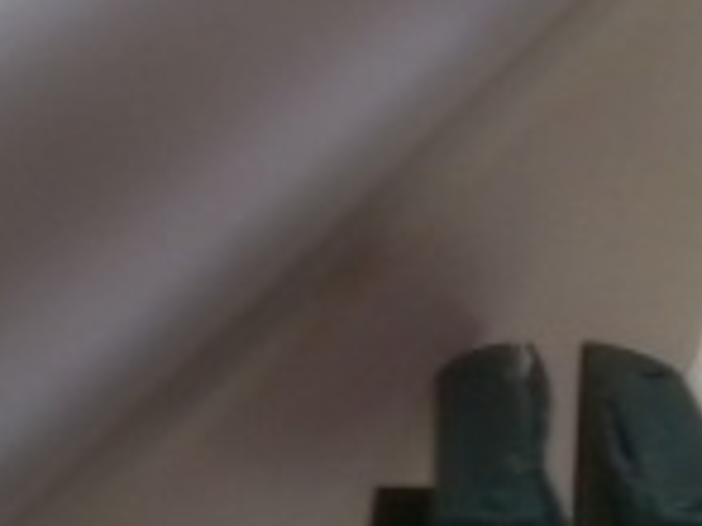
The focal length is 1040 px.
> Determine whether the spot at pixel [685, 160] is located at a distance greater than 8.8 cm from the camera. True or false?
True.
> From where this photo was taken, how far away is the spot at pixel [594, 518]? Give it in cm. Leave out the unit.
8.8
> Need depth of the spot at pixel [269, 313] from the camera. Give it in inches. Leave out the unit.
3.2
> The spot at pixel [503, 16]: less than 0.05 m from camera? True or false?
False.
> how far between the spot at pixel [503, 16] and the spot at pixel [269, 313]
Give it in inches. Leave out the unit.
1.2
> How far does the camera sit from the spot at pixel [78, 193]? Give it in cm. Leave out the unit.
7.2
